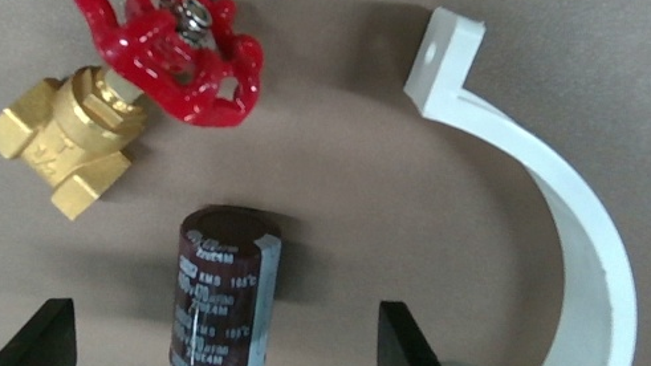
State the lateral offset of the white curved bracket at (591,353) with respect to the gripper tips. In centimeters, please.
10.9 centimeters right

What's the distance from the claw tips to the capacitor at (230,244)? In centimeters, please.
around 4.1 centimeters

